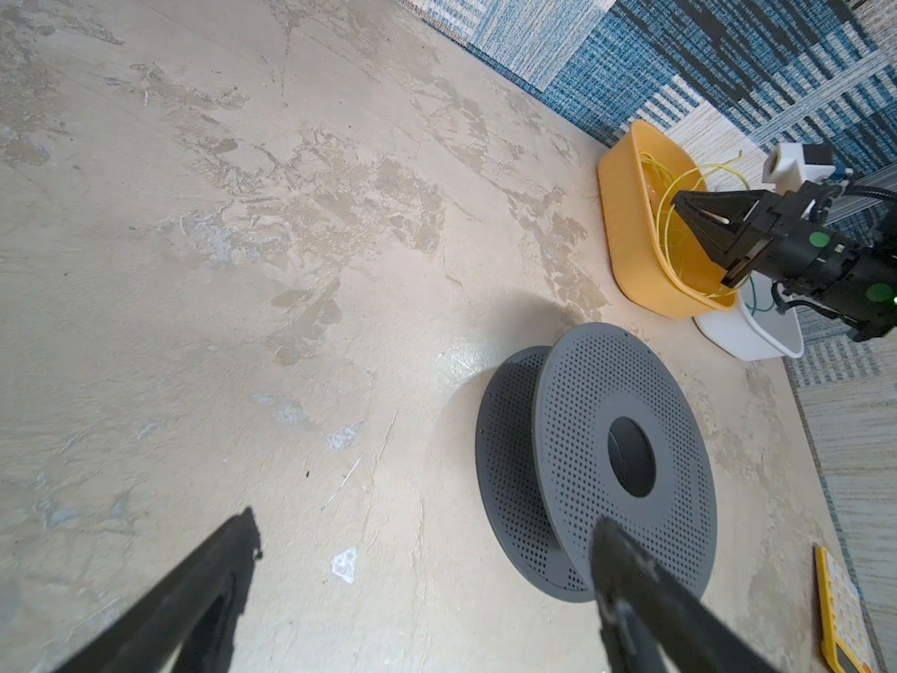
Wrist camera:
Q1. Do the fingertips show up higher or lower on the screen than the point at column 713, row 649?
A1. The fingertips are higher in the image.

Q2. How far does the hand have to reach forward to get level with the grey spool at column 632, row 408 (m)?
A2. About 0.178 metres, forward only.

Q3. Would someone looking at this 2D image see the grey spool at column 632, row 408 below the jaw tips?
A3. No.

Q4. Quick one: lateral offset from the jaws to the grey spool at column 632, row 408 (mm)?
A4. 172 millimetres to the right.

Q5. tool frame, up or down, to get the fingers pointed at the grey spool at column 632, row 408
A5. Move down.

